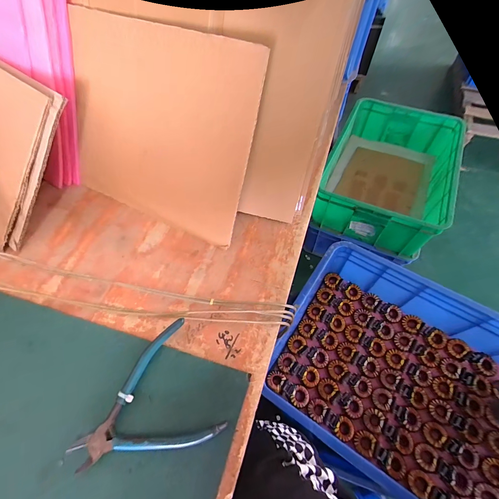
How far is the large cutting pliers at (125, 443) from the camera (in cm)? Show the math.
Edges: (183, 319), (76, 473)
Real size parallel to the image plane ≈ 19.4 cm
Apparent size = √((183 - 76)² + (473 - 319)²) = 188 px
Focal length ≈ 260 px
Distance = focal length × real size / apparent size = 260 × 19.4 / 188 = 26.8 cm
